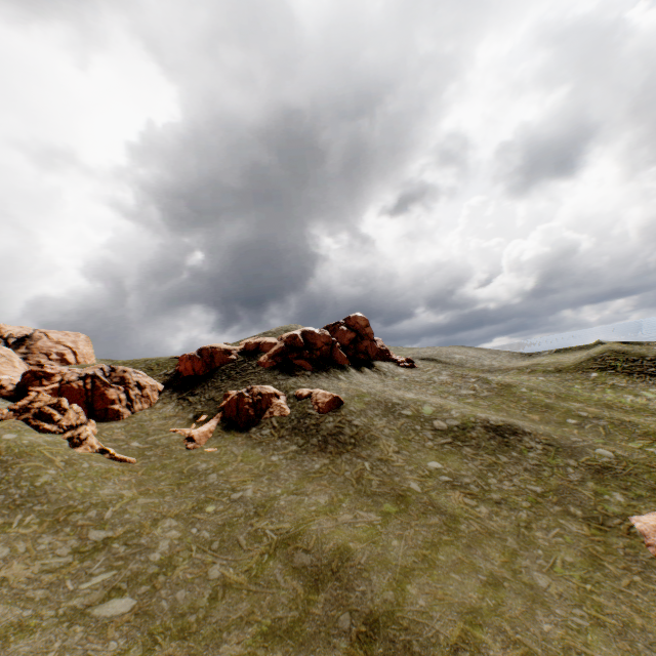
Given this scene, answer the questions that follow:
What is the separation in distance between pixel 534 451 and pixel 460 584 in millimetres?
16204

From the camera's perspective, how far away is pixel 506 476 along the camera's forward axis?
24375 millimetres

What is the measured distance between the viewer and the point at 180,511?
2022cm

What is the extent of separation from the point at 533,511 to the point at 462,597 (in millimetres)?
9844

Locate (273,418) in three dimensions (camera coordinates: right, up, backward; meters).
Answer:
(-5.25, -8.69, -31.42)

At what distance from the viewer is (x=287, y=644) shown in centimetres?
1309

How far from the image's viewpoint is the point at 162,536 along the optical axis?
18125 mm

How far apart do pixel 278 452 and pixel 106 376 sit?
2215 centimetres

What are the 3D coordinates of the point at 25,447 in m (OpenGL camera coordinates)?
(-20.56, -8.11, -22.27)

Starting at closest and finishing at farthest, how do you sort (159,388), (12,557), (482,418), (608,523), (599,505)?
(12,557) < (608,523) < (599,505) < (482,418) < (159,388)

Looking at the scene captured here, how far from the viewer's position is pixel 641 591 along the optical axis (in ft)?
51.6

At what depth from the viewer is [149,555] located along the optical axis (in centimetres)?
1686

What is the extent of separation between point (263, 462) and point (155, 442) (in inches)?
421

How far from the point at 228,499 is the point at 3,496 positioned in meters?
12.2

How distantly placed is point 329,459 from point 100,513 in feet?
49.0

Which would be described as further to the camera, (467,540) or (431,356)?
(431,356)

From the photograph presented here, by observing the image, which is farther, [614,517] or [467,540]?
[614,517]

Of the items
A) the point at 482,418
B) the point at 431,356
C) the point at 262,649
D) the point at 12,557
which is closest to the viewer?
the point at 262,649

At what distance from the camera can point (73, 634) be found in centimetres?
1280

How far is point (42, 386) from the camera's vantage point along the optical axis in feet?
105

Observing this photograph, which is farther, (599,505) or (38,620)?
(599,505)

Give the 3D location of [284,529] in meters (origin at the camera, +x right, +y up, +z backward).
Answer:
(-2.49, -11.52, -18.77)

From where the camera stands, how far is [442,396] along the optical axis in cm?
3972
